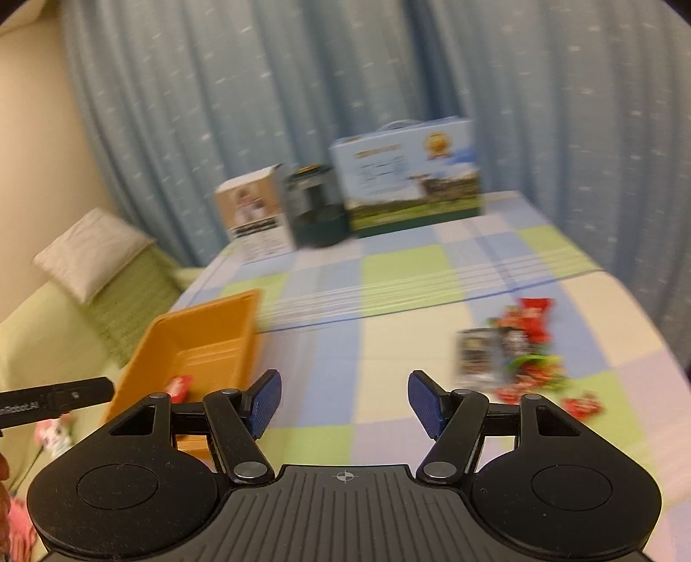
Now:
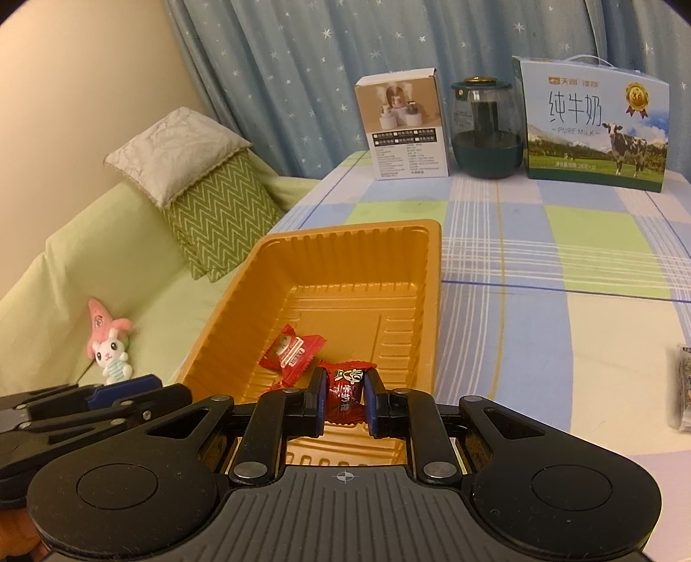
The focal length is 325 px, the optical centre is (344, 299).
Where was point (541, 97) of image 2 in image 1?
[354, 171]
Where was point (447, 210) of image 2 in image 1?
[287, 279]
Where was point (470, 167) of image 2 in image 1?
[309, 240]
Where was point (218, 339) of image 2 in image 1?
[130, 386]
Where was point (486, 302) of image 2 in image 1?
[301, 339]
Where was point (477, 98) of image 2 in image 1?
[305, 185]
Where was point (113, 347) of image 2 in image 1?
[58, 432]
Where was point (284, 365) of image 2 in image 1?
[171, 396]
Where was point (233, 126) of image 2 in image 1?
[140, 224]
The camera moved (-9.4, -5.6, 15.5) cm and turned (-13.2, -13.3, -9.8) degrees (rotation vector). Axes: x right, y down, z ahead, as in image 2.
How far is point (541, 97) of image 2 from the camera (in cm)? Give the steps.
In image 1: (354, 171)
Lens distortion: too large to triangulate
Depth by eye ≈ 34.9 cm
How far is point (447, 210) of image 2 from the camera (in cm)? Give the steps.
In image 1: (287, 279)
Lens distortion: too large to triangulate
Depth by eye ≈ 43.8 cm
